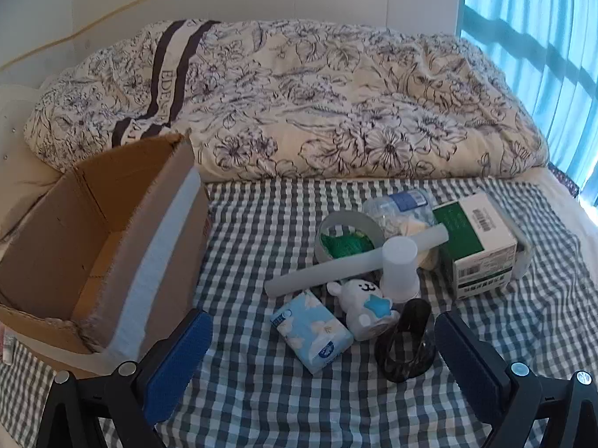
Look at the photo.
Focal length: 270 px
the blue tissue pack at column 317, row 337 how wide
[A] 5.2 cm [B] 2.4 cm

A

